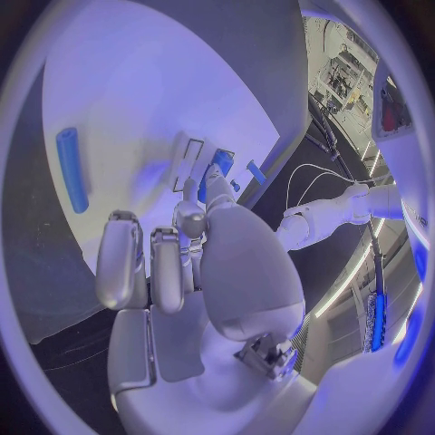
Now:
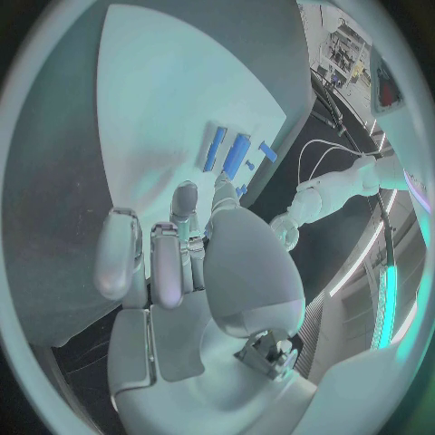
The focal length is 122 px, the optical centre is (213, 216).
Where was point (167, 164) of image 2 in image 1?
[126, 179]
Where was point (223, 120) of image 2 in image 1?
[199, 131]
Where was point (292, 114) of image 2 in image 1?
[286, 134]
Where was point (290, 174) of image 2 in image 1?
[278, 199]
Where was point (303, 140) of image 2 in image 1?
[294, 163]
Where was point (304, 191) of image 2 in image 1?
[291, 217]
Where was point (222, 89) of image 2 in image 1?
[198, 92]
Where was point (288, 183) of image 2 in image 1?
[275, 208]
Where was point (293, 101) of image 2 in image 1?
[287, 122]
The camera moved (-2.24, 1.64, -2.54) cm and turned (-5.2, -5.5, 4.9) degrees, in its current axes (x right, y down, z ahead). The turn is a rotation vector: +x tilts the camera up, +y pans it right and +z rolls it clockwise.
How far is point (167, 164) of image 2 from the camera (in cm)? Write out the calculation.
In image 1: (126, 179)
Lens distortion: too large to triangulate
Estimated depth ≈ 12.2 cm
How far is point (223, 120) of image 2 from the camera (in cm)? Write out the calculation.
In image 1: (199, 131)
Lens distortion: too large to triangulate
Estimated depth ≈ 13.4 cm
